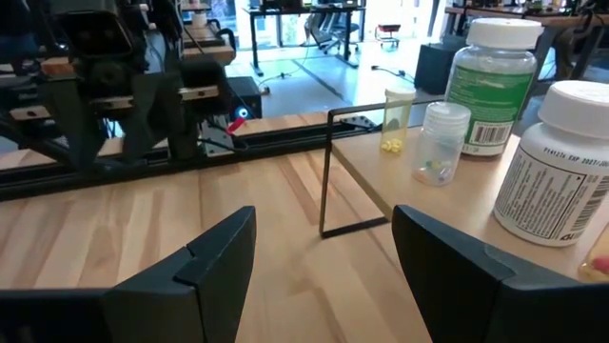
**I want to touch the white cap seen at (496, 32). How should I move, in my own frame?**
141 mm to the right, then 71 mm up, then 165 mm forward

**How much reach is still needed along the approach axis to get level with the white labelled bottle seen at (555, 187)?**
Roughly 63 mm

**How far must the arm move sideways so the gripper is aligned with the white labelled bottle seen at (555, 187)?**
132 mm to the right

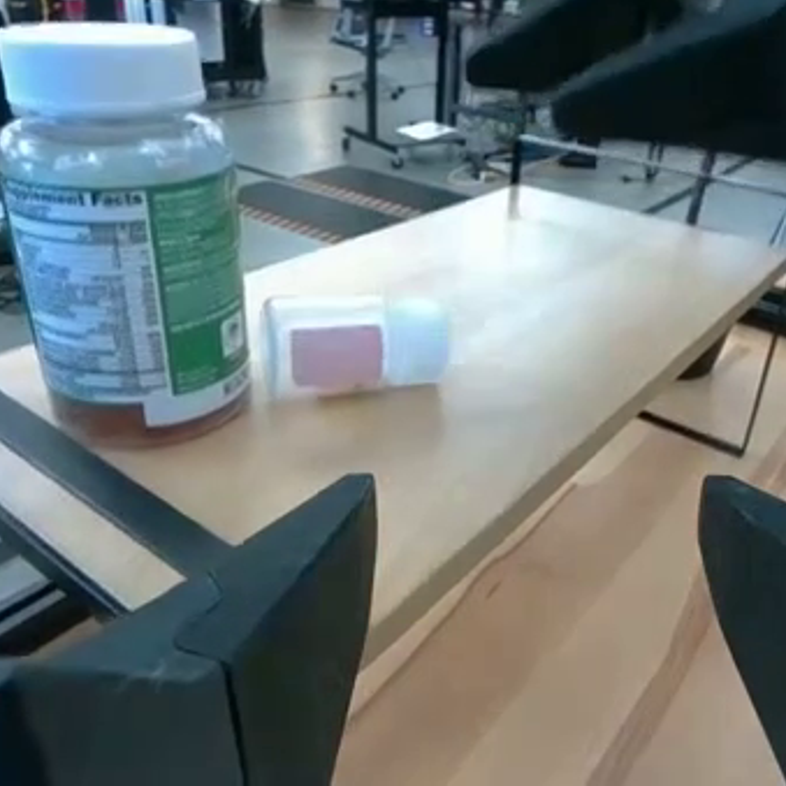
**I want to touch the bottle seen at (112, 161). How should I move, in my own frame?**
103 mm to the left, then 42 mm up, then 101 mm forward

